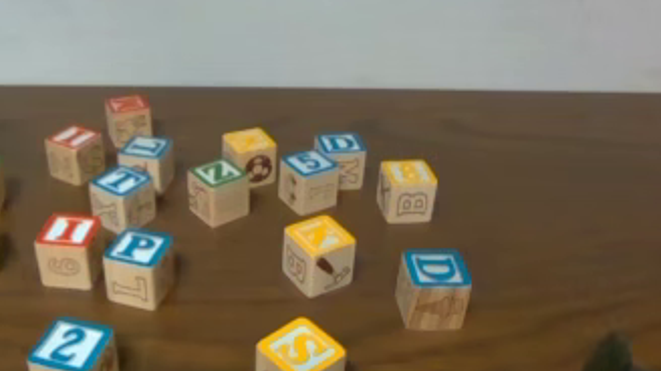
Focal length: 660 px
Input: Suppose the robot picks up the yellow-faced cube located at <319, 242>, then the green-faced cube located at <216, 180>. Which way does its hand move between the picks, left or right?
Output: left
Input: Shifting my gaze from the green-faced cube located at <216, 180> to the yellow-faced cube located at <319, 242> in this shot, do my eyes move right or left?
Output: right
